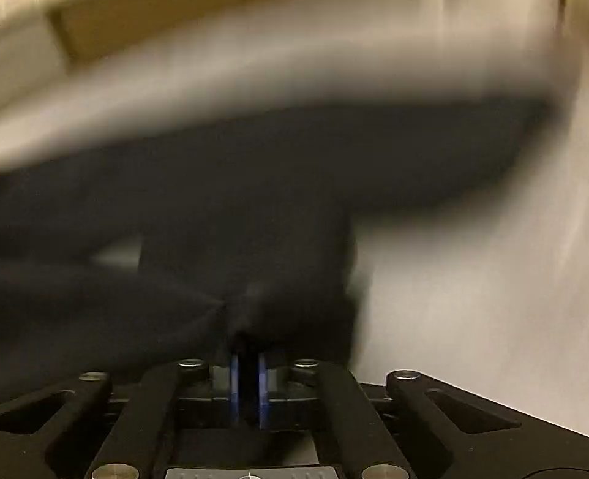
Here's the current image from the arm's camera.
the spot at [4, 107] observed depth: 131.3 centimeters.
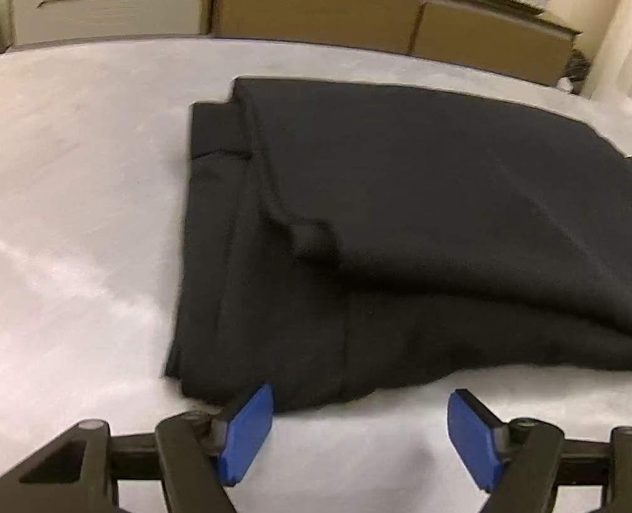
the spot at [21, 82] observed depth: 32.6 centimeters.
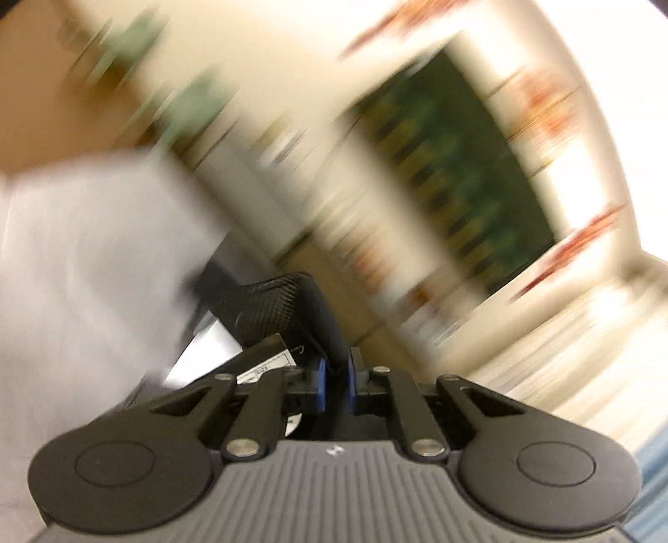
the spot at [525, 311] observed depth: 190.2 centimeters.
